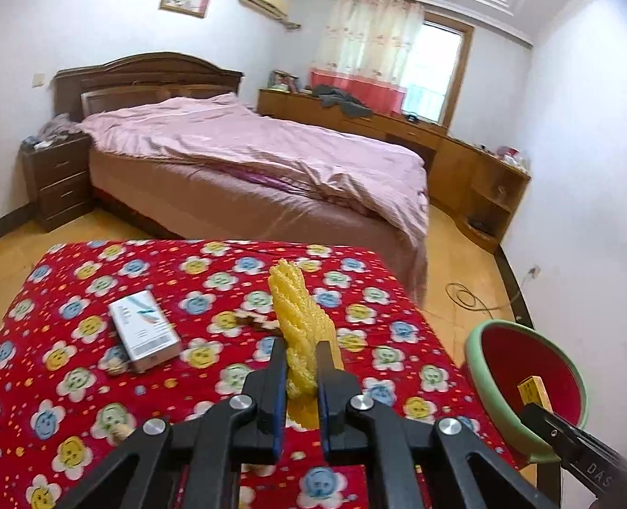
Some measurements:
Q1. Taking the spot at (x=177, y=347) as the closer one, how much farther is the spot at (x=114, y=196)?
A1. 106.8 centimetres

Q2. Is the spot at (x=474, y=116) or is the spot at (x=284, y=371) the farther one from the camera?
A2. the spot at (x=474, y=116)

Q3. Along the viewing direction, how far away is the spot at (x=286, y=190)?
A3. 98.2 centimetres

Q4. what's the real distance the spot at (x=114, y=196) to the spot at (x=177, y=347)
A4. 152.0 centimetres

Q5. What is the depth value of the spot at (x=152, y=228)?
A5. 127.8 centimetres

